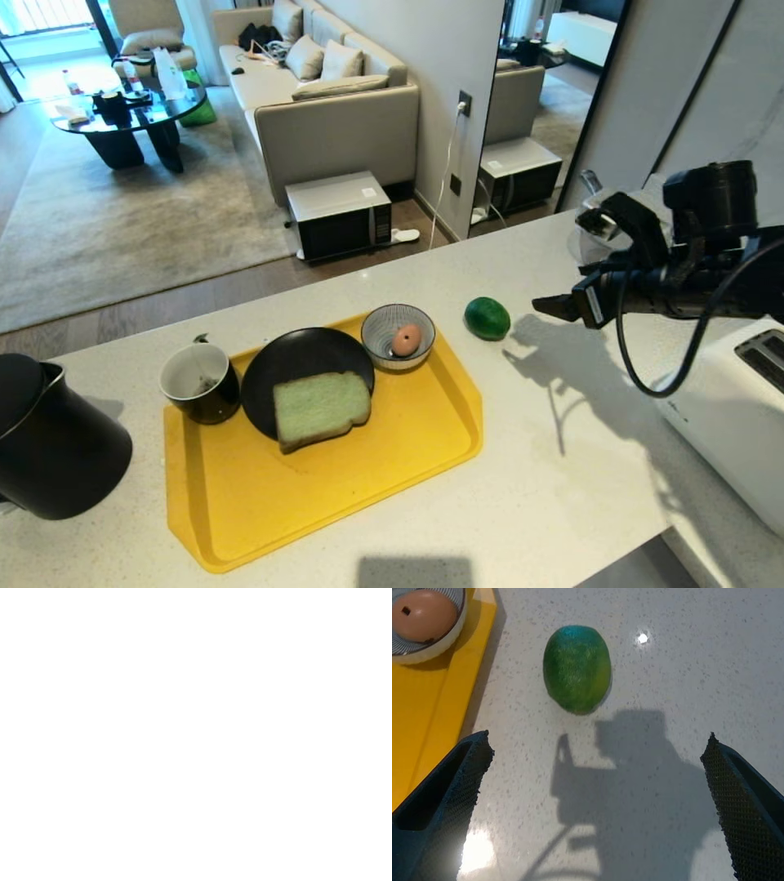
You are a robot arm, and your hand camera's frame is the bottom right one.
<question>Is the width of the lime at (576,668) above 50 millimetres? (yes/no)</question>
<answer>yes</answer>
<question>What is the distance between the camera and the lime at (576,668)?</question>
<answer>roughly 0.273 metres</answer>
